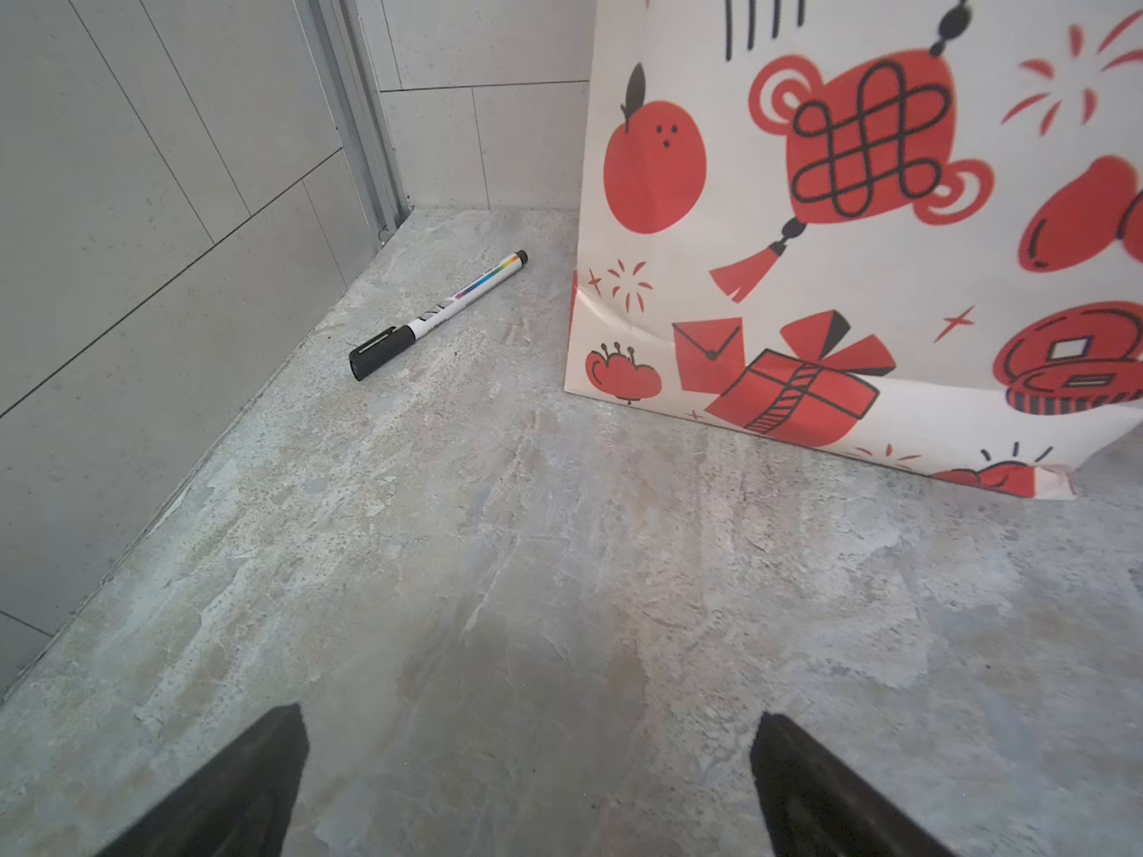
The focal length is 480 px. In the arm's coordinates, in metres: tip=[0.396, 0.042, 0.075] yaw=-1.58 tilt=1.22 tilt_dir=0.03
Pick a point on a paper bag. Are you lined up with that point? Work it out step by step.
Paper bag: at (906, 251)
Spot straight below the gripper: (550, 803)
Error right in the image: about 0.123 m
Error up in the image: about 0.117 m
Image right, in the arm's axes = (cos(yaw), sin(yaw)) = (cos(-1.58), sin(-1.58)) = (-0.009, -1.000)
Image up, in the arm's axes = (-sin(yaw), cos(yaw)) = (1.000, -0.009)
Move = error right * image right + error up * image up = 0.123 * (-0.009, -1.000) + 0.117 * (1.000, -0.009) = (0.116, -0.124) m
Target = tip + move = (0.396, 0.042) + (0.116, -0.124) = (0.512, -0.082) m
Distance to move = sqrt(0.116^2 + (-0.124)^2) = 0.170 m
Lined up (within 0.02 m)? 0.170 >= 0.02, so no
